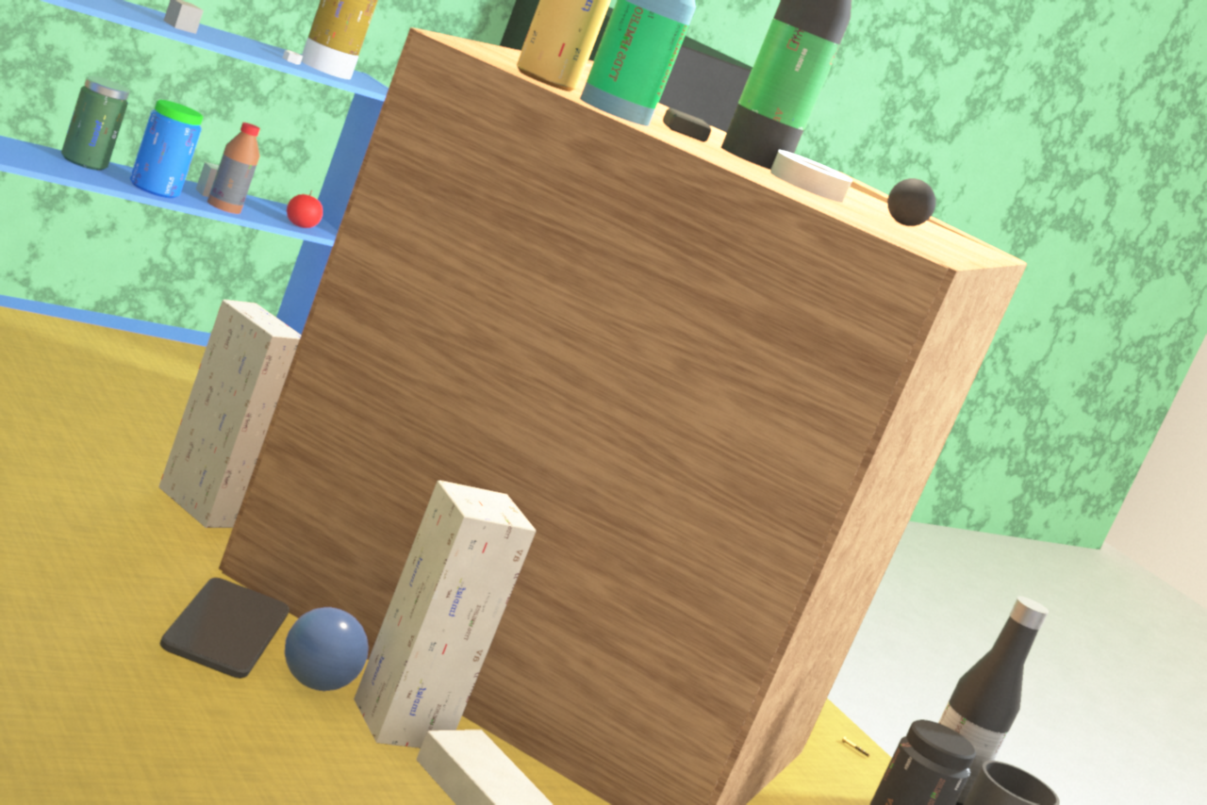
1. distance from camera to the plug at (686, 124)?
4.8 feet
2. Does the jar at (926, 767) fall at a range of less than 2.1 feet from the camera?
No
3. What distance is the surface at (1023, 197) from the camera at?
18.2 feet
4. What's the range from the camera to the ball at (325, 648)?
4.5 feet
